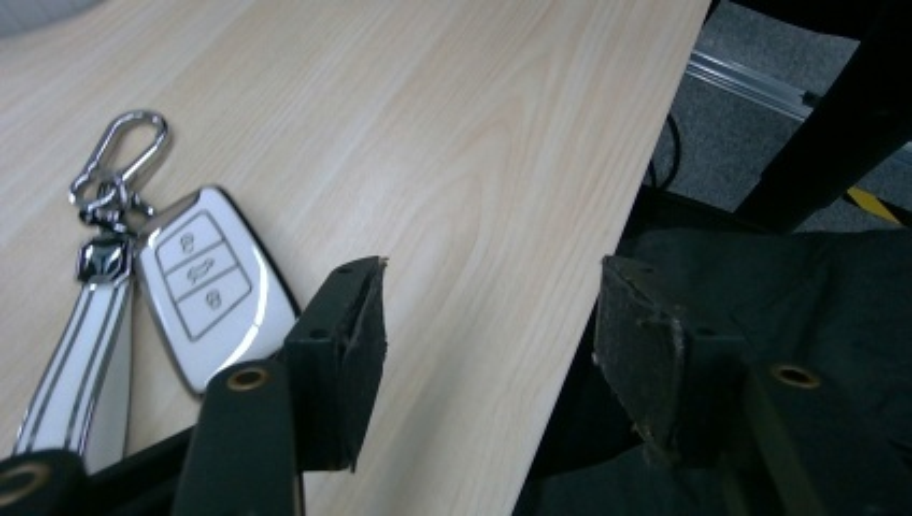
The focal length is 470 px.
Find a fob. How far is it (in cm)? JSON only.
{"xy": [220, 299], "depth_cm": 14.2}
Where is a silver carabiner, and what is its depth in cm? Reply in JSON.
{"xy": [115, 198], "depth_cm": 16.0}
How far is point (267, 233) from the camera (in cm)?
17.0
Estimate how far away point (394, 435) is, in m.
0.148
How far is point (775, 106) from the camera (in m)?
1.085
